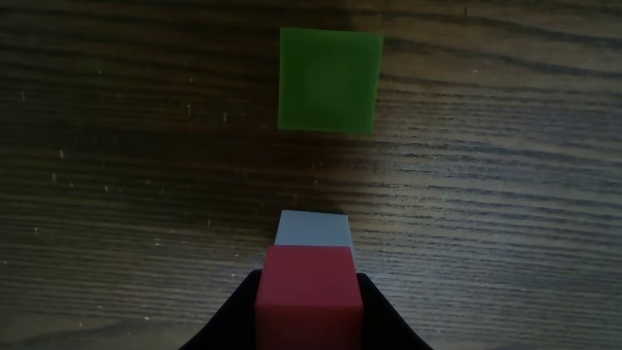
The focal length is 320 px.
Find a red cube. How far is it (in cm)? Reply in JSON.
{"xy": [309, 296], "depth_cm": 7.7}
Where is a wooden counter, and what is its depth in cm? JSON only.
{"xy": [118, 175], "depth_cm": 12.0}
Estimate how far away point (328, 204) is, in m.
0.122
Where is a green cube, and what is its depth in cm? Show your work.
Position in the image: (329, 80)
Endpoints: (326, 131), (332, 30)
Size in pixels = sqrt((332 - 326)^2 + (131 - 30)^2) = 101 px
Actual size ≈ 2.5 cm
Depth = focal length * actual size / size in pixels = 320 * 2.5 / 101 = 7.9 cm
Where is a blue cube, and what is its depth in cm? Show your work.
Position in the image: (313, 230)
Endpoints: (278, 227), (349, 230)
Size in pixels = sqrt((349 - 278)^2 + (230 - 227)^2) = 71 px
Actual size ≈ 2.5 cm
Depth = focal length * actual size / size in pixels = 320 * 2.5 / 71 = 11.3 cm
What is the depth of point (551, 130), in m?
0.110
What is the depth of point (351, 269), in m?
0.087
